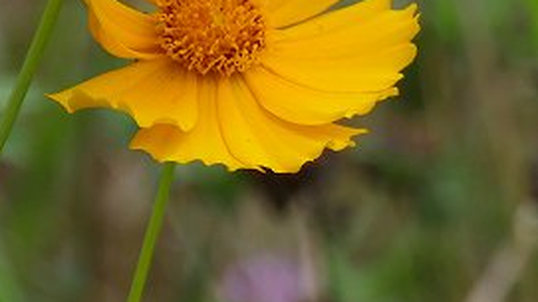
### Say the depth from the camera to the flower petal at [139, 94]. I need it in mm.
roughly 356 mm

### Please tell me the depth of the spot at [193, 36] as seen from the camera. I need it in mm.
roughly 360 mm

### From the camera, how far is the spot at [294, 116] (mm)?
roughly 354 mm

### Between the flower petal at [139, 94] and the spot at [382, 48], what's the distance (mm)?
roughly 33 mm

